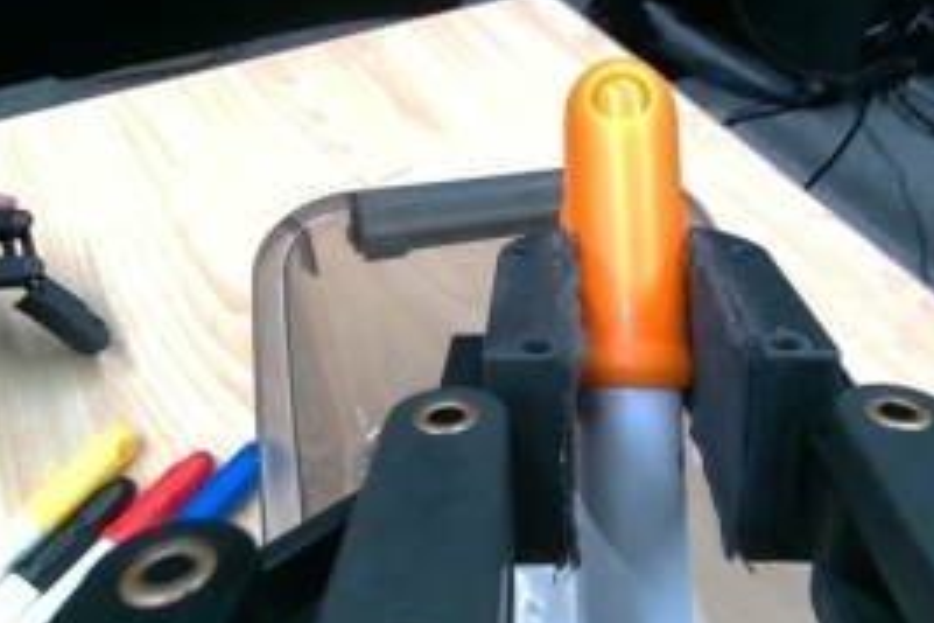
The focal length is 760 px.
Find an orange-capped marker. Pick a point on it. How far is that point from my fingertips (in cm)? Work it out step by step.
Where the fingertips would meet: pixel (625, 297), depth ≈ 11.2 cm
Orange-capped marker: pixel (624, 215), depth ≈ 10.8 cm
Forward = object depth − fingertip depth = 10.8 − 11.2 = -0.4 cm
Right of the fingertips ≈ 0.0 cm
Down from the fingertips ≈ -1.2 cm
Distance = √(forward² + right² + down²) = √((-0.4)² + 0.0² + (-1.2)²) = 1.3 cm
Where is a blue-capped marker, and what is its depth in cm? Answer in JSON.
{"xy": [218, 498], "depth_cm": 30.5}
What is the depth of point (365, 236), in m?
0.281
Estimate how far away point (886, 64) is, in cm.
179.4
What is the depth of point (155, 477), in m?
0.322
